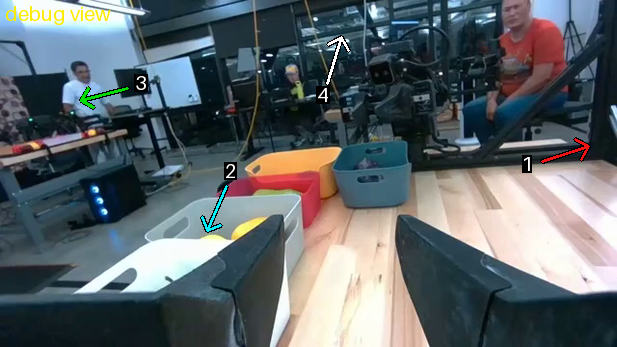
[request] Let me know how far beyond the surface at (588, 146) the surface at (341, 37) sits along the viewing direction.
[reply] about 3.01 m
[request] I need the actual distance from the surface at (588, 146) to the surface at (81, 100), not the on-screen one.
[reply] about 4.25 m
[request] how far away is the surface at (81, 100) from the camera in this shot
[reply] about 3.42 m
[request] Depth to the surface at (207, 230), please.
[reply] about 0.53 m
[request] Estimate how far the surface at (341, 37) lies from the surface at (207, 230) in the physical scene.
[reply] about 3.61 m
